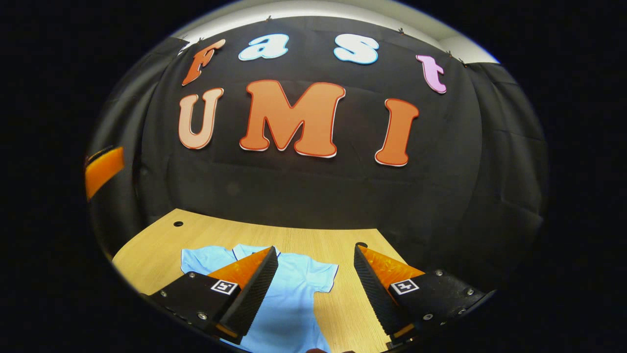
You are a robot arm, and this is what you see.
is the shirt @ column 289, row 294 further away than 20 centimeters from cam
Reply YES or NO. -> YES
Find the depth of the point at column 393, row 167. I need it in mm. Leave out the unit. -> 573
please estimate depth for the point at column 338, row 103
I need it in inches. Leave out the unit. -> 19.2
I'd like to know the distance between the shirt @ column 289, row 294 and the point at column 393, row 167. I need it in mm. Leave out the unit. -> 603
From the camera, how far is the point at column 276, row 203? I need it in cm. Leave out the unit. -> 61.6
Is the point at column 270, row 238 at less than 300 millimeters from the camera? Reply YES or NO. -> NO
